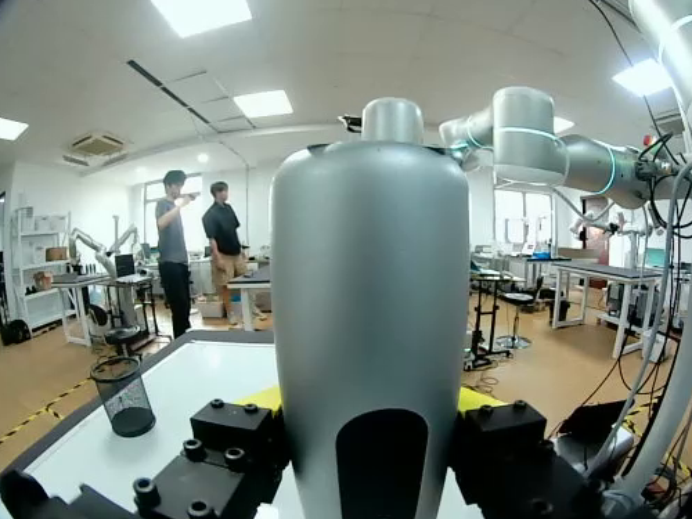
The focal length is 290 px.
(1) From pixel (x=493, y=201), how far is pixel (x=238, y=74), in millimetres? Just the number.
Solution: 4543
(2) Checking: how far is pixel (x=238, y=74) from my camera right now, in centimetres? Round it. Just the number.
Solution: 225
